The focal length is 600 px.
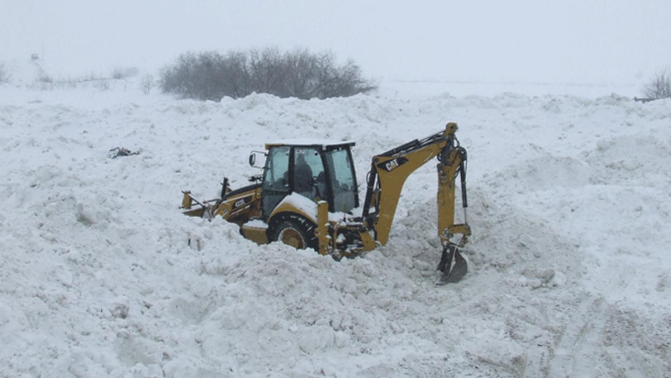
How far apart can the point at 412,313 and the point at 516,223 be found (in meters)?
3.67

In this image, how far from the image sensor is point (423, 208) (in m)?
10.6

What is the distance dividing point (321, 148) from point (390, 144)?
6.95 meters

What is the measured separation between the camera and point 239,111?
58.5 feet

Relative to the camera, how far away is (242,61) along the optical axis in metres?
29.2

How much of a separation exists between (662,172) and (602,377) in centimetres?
769

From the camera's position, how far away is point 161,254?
22.8ft

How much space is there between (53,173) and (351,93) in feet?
66.6

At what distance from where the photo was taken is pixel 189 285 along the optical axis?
259 inches

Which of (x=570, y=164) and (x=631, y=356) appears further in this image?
(x=570, y=164)

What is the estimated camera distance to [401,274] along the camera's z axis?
8250 millimetres

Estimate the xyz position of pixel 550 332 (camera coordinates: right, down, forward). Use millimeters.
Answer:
(2459, 1644, 6824)

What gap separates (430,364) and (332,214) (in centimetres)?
342

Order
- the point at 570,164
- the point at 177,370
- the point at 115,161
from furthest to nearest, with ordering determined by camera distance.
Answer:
1. the point at 115,161
2. the point at 570,164
3. the point at 177,370

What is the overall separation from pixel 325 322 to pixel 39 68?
133 feet

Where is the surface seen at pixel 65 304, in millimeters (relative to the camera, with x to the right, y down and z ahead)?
(-2432, 1043, 5379)

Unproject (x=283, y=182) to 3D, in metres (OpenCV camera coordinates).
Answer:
(-0.82, -0.10, 9.35)

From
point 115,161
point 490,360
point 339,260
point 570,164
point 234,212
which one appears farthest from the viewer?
point 115,161

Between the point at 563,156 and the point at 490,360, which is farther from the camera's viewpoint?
the point at 563,156

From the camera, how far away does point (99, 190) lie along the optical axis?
7.92 m

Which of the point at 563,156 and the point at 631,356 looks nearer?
the point at 631,356

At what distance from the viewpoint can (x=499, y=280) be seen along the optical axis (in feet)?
26.9

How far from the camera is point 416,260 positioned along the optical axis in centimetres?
884
